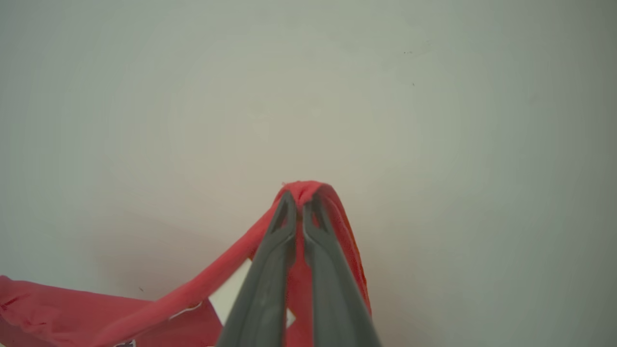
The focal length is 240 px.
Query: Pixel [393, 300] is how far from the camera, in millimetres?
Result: 297 mm.
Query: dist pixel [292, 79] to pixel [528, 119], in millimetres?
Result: 249 mm.
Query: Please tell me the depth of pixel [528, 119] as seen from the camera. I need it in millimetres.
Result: 225 mm.
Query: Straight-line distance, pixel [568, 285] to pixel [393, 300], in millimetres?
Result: 191 mm.
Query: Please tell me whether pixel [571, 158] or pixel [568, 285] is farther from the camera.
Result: Pixel [568, 285].
